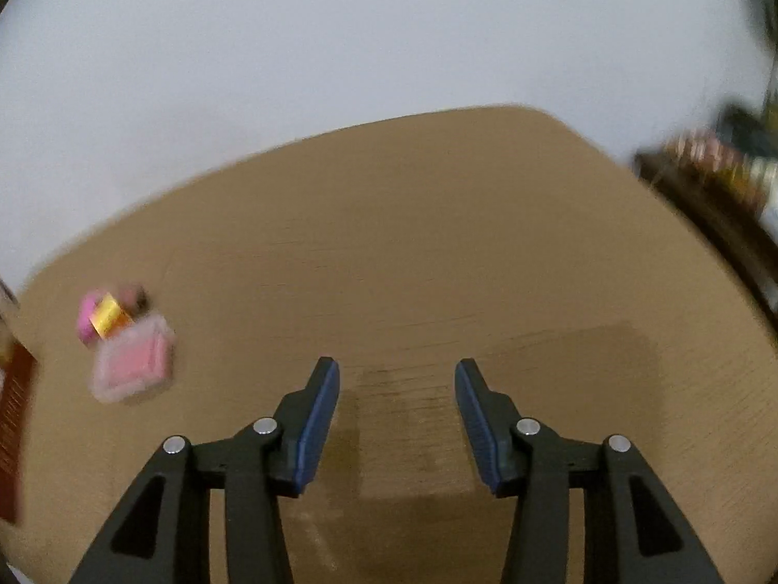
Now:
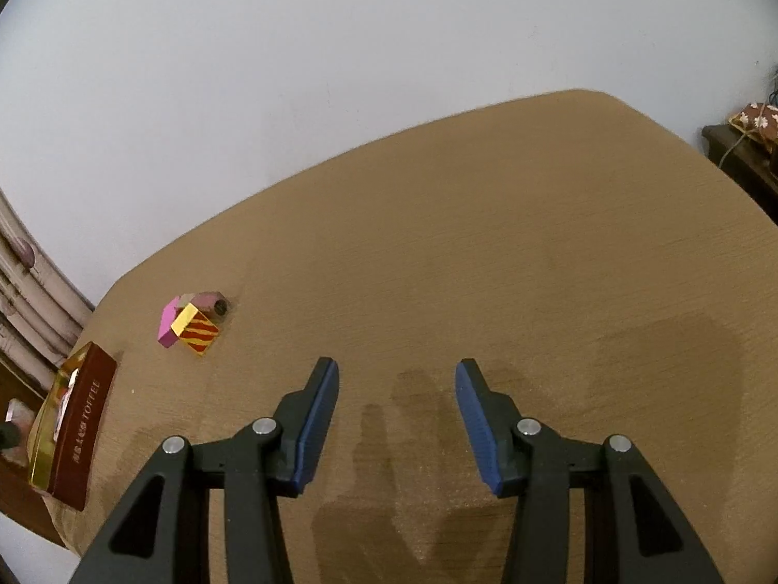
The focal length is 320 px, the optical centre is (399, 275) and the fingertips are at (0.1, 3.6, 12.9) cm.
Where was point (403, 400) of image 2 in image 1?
[357, 401]
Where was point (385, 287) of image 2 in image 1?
[321, 284]
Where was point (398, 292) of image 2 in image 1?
[335, 290]
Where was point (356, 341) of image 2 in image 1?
[295, 340]
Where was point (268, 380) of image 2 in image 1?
[207, 379]
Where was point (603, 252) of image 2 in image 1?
[539, 260]
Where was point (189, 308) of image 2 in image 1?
[109, 303]
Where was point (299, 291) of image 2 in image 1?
[226, 287]
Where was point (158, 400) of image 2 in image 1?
[83, 402]
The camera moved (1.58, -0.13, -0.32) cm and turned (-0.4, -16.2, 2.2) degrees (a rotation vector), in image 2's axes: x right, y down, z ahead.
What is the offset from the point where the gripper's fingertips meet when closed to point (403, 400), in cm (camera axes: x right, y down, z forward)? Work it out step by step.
In image 1: (357, 401)
Lens distortion: too large to triangulate
Estimated depth ≈ 15.0 cm
Right of the camera ≈ 0.2 cm
Down from the camera ≈ 6.2 cm
From the fingertips = (right, down, depth) - fingertips = (0.2, 6.2, 15.0) - (0.1, 3.6, 12.9) = (0.1, 2.6, 2.1) cm
Between the fingers? no
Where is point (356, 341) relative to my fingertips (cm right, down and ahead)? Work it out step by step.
In image 1: (295, 340)
Lens distortion: too large to triangulate
Estimated depth ≈ 18.8 cm
Right of the camera = (x - centre x) · depth / focal length = (356 - 399) · 18.8 / 320 = -2.5 cm
Down from the camera = (y - centre y) · depth / focal length = (341 - 275) · 18.8 / 320 = 3.9 cm
From the fingertips = (right, down, depth) - fingertips = (-2.5, 3.9, 18.8) - (0.1, 3.6, 12.9) = (-2.6, 0.3, 5.9) cm
Between the fingers? no
